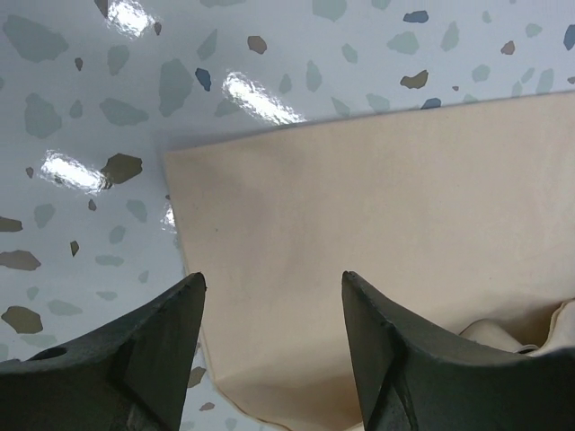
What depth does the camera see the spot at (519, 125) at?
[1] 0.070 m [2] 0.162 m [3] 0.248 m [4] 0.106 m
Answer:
3
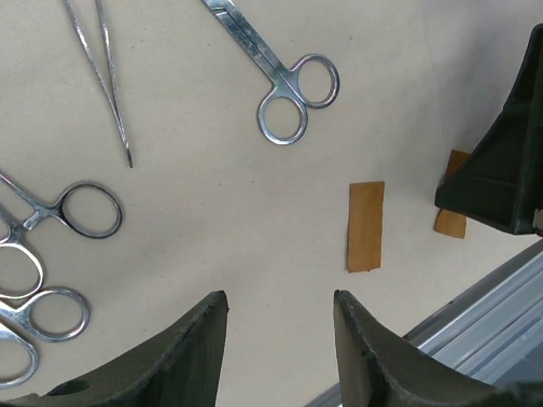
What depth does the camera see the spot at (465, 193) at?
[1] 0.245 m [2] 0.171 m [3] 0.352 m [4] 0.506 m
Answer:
1
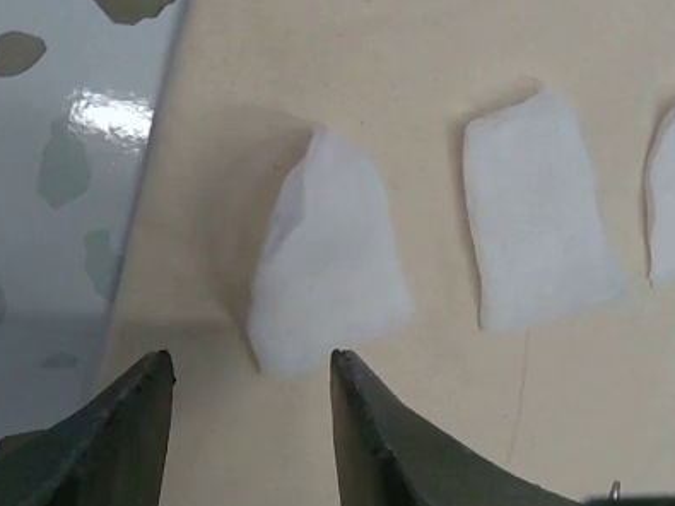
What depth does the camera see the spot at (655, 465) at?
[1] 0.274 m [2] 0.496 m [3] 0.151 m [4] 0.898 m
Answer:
1
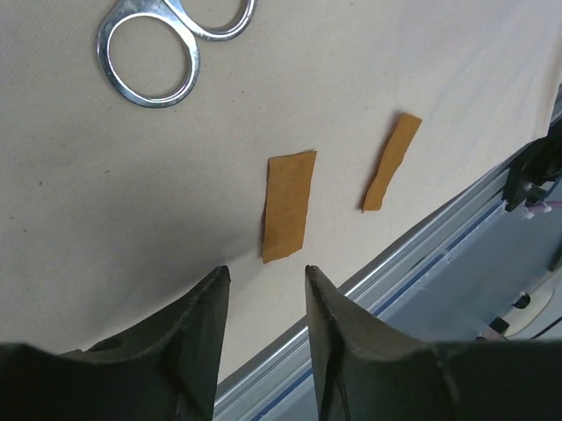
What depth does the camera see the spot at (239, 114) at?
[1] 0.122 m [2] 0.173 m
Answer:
1
